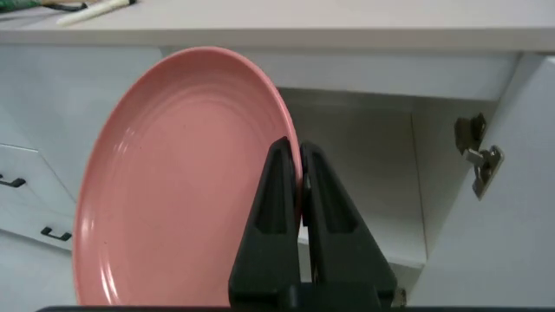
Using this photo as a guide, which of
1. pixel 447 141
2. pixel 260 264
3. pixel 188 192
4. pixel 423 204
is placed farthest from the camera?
pixel 423 204

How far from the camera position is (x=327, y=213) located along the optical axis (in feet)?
0.29

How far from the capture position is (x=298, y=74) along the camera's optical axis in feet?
0.92

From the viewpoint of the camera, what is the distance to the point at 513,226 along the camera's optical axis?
240 mm

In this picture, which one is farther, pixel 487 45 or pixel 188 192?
pixel 487 45

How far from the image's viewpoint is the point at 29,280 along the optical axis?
0.94m

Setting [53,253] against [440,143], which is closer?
[440,143]

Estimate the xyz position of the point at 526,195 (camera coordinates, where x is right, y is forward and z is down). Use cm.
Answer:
(20.7, 22.6, 3.1)

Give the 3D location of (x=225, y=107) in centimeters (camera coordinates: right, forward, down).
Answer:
(-2.6, 15.2, -2.7)

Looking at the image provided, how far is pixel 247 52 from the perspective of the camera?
0.28 m

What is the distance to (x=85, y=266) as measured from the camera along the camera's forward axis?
0.17 meters

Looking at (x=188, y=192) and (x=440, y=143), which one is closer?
(x=188, y=192)

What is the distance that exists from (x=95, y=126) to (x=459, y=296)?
22.00 inches

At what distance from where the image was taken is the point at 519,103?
23.7cm

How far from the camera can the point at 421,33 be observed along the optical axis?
21.3cm

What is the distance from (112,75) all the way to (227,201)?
1.031ft

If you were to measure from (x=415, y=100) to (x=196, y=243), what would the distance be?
72.8 cm

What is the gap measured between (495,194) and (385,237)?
23.6 cm

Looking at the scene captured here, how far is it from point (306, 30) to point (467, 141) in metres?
0.22

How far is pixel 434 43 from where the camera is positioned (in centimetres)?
21.2

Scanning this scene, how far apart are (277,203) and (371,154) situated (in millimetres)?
609

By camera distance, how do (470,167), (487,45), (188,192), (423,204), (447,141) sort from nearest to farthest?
(188,192)
(487,45)
(470,167)
(447,141)
(423,204)

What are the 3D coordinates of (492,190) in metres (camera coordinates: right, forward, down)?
(0.214, 0.270, 0.032)
